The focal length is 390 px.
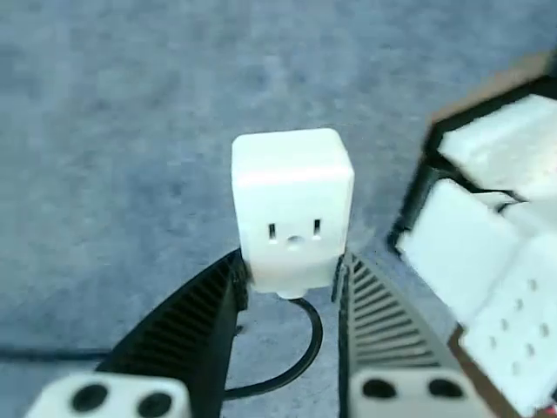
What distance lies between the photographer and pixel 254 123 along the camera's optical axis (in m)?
0.159

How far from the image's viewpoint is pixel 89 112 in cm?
13.8

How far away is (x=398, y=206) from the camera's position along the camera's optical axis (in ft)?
0.670

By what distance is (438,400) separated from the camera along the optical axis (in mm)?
74

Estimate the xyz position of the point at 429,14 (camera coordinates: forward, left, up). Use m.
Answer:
(0.161, -0.062, 0.080)

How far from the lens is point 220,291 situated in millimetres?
111

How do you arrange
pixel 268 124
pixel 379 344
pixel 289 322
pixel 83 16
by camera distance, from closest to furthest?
pixel 379 344, pixel 83 16, pixel 268 124, pixel 289 322

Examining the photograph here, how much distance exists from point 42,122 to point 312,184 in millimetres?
96

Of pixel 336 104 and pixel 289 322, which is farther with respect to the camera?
pixel 289 322

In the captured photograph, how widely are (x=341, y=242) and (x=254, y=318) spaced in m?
0.106

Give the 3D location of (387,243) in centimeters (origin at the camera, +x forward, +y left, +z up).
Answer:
(21.4, -6.1, -1.7)

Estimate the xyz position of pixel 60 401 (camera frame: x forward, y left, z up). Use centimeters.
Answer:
(7.1, 3.9, -3.4)

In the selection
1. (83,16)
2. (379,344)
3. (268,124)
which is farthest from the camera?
(268,124)

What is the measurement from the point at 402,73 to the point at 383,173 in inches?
1.83

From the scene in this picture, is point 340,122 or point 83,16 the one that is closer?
point 83,16

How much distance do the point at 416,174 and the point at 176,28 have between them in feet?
0.422

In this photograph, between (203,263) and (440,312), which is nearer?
(203,263)

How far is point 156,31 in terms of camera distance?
0.435 ft

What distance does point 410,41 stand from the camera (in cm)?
16.4

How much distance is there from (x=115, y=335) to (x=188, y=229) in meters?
0.063

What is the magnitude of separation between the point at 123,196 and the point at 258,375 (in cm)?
13.7

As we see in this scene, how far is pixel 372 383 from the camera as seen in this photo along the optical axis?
0.077 metres

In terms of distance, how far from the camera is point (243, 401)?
0.784 ft
